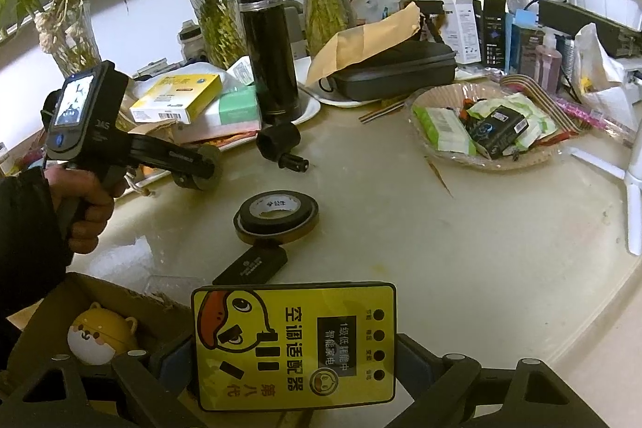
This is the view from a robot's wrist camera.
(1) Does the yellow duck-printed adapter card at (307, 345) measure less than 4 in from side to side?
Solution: yes
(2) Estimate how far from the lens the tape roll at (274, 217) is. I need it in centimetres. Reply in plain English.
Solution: In camera coordinates, the tape roll at (274, 217) has a depth of 34.6 cm.
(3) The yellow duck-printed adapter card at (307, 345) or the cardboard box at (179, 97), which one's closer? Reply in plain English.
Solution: For the cardboard box at (179, 97) versus the yellow duck-printed adapter card at (307, 345), closer to the camera is the yellow duck-printed adapter card.
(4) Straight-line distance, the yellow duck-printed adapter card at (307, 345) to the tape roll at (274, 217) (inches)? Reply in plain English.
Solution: The straight-line distance between the yellow duck-printed adapter card at (307, 345) and the tape roll at (274, 217) is 9.4 in.
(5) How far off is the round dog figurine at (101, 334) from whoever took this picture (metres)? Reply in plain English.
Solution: The camera is separated from the round dog figurine at (101, 334) by 0.248 m.
